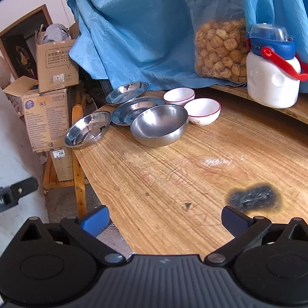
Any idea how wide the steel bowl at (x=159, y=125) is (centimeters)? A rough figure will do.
12 cm

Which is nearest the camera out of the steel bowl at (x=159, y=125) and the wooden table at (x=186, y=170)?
the wooden table

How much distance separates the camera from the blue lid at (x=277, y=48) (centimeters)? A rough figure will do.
20 cm

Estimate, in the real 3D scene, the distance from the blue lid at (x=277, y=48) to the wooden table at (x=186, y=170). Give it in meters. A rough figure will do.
0.28 m

